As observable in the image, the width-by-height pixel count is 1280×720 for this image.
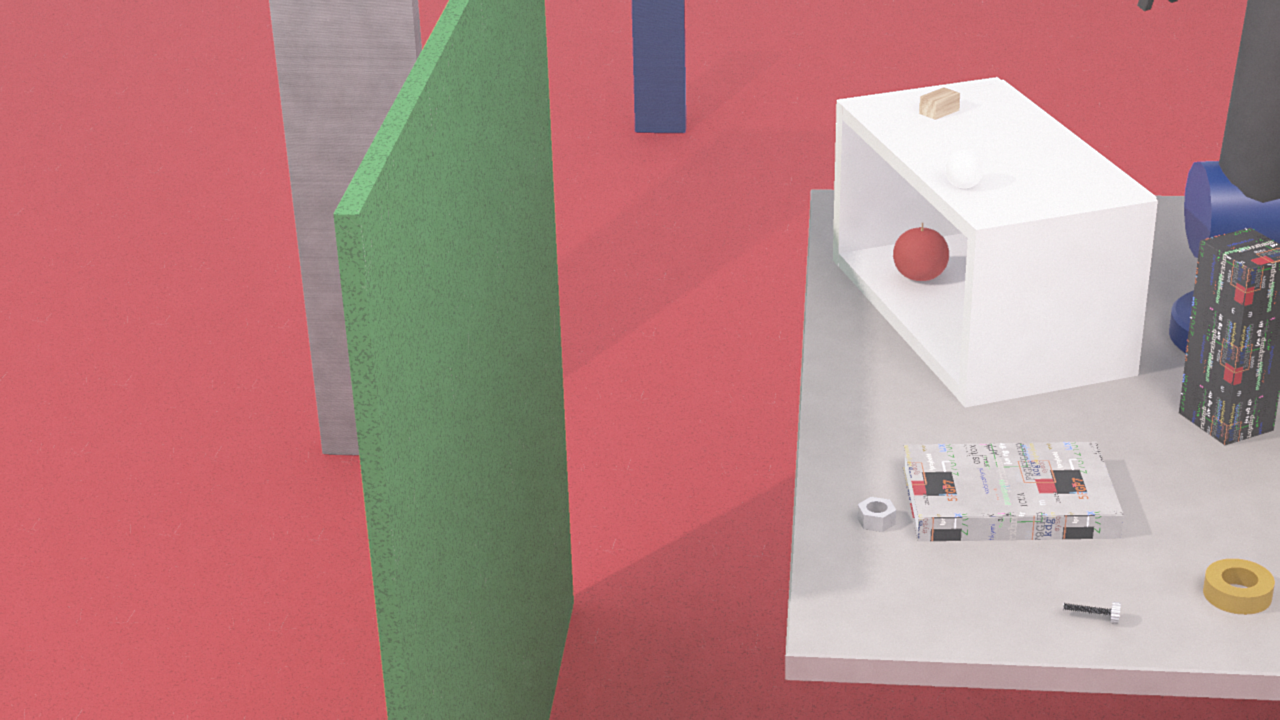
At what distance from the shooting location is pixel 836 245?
7.870 ft

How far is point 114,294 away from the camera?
12.780ft

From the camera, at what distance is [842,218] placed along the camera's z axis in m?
2.38

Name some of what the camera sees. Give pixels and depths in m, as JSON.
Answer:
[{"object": "nut", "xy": [876, 514], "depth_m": 1.906}]

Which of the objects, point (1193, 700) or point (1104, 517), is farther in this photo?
point (1193, 700)

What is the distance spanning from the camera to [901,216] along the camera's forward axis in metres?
2.40

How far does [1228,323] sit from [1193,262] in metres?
0.43

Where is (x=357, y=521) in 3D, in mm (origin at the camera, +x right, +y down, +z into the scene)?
(-448, 256, 3180)

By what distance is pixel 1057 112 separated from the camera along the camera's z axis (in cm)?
458.8

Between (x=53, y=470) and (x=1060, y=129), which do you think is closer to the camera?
(x=1060, y=129)

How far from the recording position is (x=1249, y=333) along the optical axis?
197.3 cm

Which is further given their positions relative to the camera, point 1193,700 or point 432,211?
point 1193,700

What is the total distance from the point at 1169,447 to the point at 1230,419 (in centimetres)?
6.6

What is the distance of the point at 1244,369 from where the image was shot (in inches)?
78.44

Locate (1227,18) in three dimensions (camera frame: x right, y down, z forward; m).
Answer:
(1.495, -0.869, 5.107)

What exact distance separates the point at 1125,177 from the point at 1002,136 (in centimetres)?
16.1

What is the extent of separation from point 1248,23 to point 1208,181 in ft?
0.58

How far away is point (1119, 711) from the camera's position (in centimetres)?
272.8
